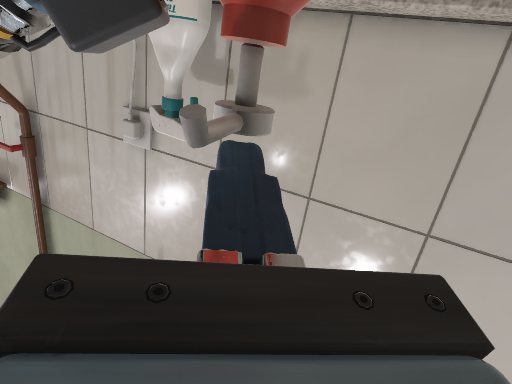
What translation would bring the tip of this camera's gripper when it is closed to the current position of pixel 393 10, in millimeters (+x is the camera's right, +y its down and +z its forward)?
(190, -226, 243)

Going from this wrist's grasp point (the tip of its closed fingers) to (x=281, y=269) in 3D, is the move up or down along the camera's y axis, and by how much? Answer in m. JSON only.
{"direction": "down", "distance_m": 0.031}

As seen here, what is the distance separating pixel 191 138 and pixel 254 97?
0.174 ft

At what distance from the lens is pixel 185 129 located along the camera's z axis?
88 mm

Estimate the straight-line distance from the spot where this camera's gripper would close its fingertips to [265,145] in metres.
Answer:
0.417

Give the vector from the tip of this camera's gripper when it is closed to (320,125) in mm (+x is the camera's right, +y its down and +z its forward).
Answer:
(118, -99, 354)

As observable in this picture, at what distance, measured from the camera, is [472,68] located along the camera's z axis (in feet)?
1.304

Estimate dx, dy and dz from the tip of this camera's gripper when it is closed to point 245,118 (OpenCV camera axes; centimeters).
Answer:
(0.5, -1.7, -2.8)

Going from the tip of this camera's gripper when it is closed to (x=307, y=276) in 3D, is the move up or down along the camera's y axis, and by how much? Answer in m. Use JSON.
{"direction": "down", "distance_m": 0.032}

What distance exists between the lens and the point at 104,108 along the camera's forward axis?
2.371 feet

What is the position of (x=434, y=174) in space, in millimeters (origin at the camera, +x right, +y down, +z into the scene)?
(268, -26, 452)

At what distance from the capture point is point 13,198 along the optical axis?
1042 millimetres

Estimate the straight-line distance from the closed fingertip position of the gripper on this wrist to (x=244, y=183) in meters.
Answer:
0.039

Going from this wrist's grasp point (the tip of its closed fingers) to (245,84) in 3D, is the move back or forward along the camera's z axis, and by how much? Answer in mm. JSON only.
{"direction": "back", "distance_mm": 24}

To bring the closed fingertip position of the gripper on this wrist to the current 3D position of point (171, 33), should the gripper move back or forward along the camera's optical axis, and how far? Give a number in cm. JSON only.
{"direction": "forward", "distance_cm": 26.6}

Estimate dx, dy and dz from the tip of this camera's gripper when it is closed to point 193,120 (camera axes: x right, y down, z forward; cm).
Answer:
(-0.8, -0.7, -6.8)

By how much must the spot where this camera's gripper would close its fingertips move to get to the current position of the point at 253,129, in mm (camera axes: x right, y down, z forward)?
(8, -13, -25)

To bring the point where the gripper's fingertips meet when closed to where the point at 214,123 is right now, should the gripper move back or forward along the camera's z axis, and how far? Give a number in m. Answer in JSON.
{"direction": "back", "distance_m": 0.052}
